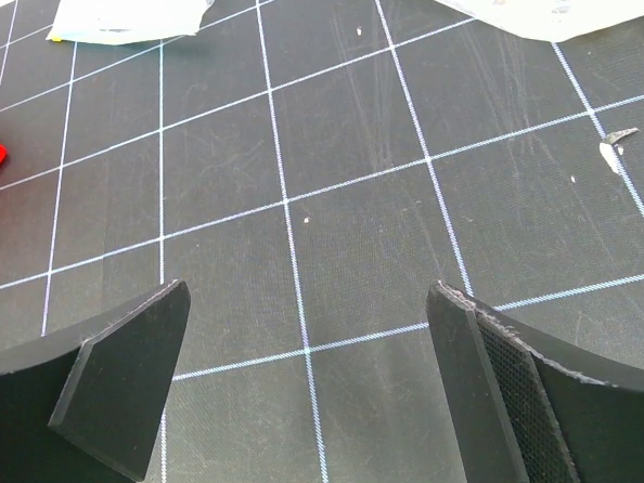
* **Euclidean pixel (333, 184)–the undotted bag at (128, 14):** 11.6 inches.
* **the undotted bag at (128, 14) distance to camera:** 16.3 inches.
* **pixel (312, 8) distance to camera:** 14.8 inches.
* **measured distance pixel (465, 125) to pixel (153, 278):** 9.9 inches.
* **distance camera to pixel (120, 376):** 3.9 inches.
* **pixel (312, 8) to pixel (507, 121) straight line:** 8.1 inches.
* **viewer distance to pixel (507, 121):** 11.2 inches.
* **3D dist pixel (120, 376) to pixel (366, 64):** 12.0 inches.
